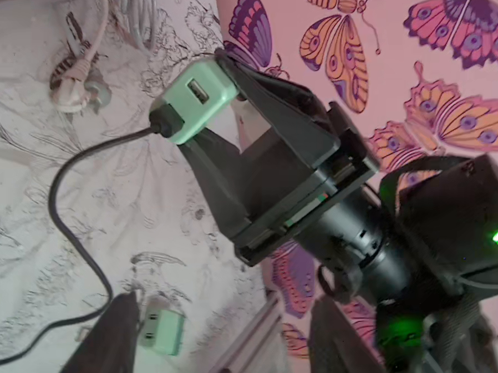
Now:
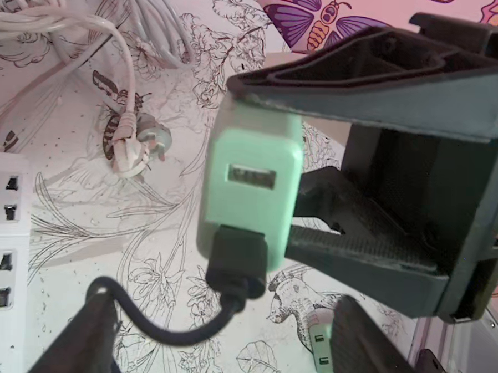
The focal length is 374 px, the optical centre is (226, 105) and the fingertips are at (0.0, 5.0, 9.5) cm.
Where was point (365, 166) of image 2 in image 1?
[254, 157]
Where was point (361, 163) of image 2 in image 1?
[253, 154]
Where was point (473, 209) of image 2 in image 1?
[281, 198]
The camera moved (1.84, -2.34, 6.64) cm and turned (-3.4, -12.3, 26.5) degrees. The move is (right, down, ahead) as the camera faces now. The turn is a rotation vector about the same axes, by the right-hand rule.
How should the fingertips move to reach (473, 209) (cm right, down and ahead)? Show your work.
In image 1: (281, 198)
Lens distortion: small
Without the rotation = (281, 198) rotated by (3.4, 12.3, -26.5) degrees = (397, 126)
Shift in y = 126 - 209 = -83 px
Pixels from centre = 126 - 105 = 21 px
Depth = (focal length · move down - pixels from centre · move ahead) / shift = (374 · (-2.34) - 21 · 6.64) / (-83) = (-875.16 - 139.44) / (-83) = -1014.6 / (-83) = 12.2 cm
Right of the camera ≈ 8.1 cm
Down from the camera ≈ 3.2 cm
Offset = (right, down, depth) - fingertips = (8.1, 3.2, 12.2) - (0.0, 5.0, 9.5) = (8.1, -1.8, 2.7) cm
If I closed now, would that point be between the fingertips? no
